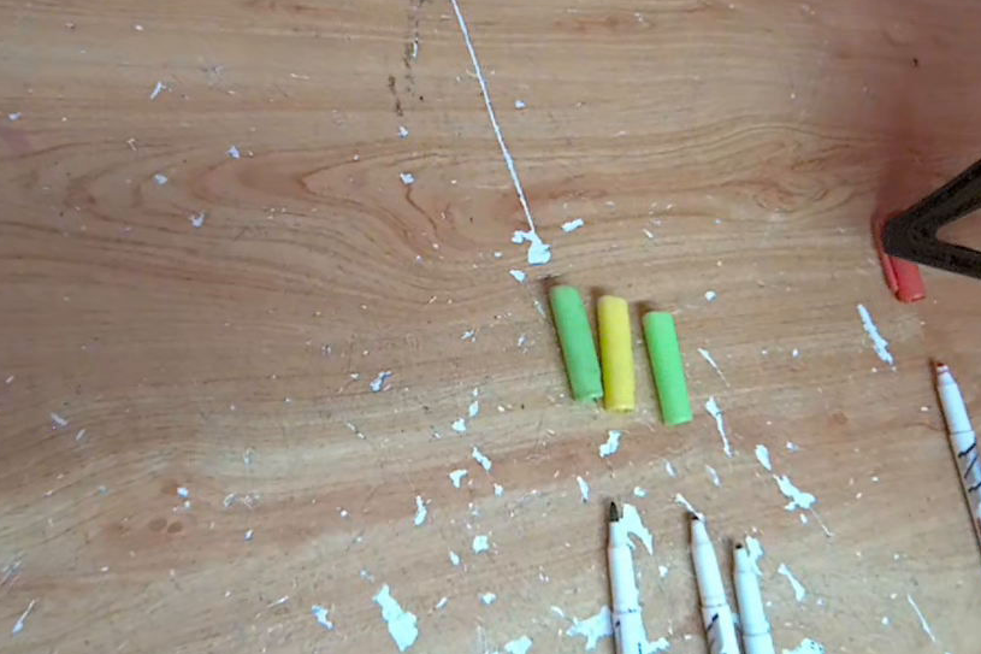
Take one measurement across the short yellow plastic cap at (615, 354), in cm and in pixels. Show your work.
Physical size ~ 4.3 cm
Endpoints: (611, 295), (619, 412)
Apparent size = sqrt((619 - 611)**2 + (412 - 295)**2) = 117 px
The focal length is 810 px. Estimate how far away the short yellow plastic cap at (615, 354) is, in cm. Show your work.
Distance from the camera = focal length * physical size / apparent size = 810 * 4.3 / 117 = 29.8 cm
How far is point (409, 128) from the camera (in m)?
0.319
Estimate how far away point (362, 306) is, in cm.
29.3
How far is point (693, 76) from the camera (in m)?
0.381
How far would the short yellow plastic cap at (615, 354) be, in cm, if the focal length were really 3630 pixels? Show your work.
Distance from the camera = focal length * physical size / apparent size = 3630 * 4.3 / 117 = 133.4 cm
